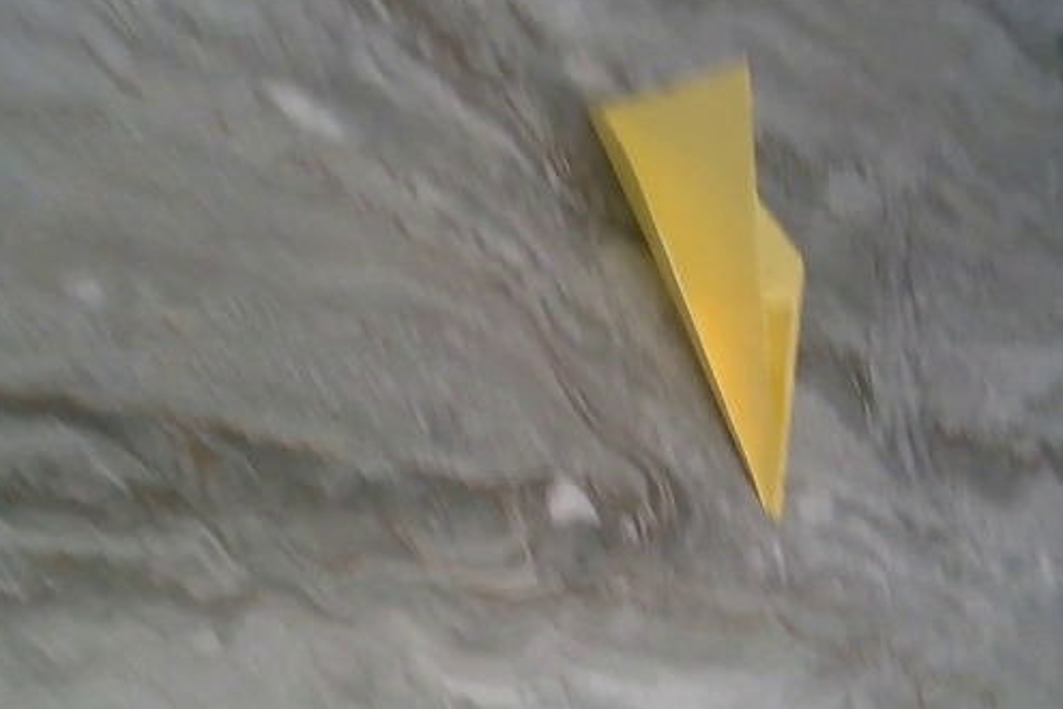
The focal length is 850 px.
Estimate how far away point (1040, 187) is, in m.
0.60
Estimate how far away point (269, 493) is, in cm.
26.7
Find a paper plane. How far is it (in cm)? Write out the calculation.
Pixel: (679, 140)
Edges: (669, 88), (783, 484)
Apparent span = sqrt((783 - 669)^2 + (484 - 88)^2) = 412 px
Actual span: about 18.1 cm
Depth = focal length * actual span / apparent span = 850 * 18.1 / 412 = 37.3 cm
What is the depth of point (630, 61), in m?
0.43
